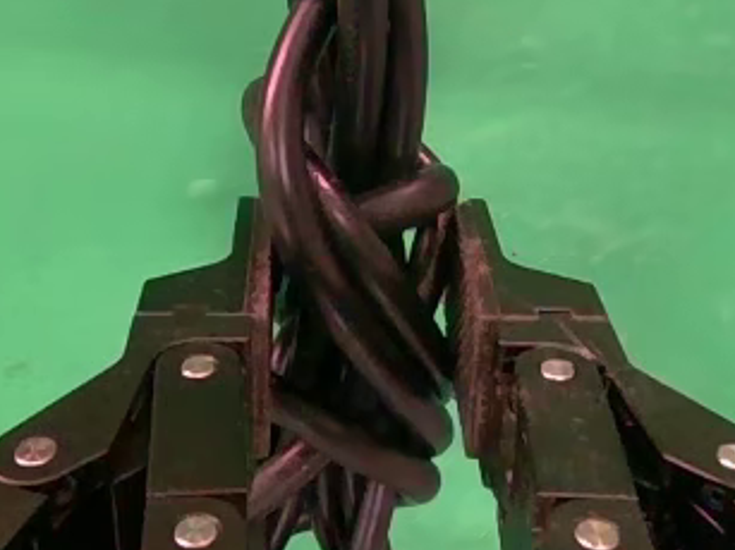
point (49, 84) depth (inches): 9.3
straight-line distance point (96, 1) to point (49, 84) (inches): 0.9
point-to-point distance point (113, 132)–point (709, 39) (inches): 6.0
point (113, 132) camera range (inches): 9.5
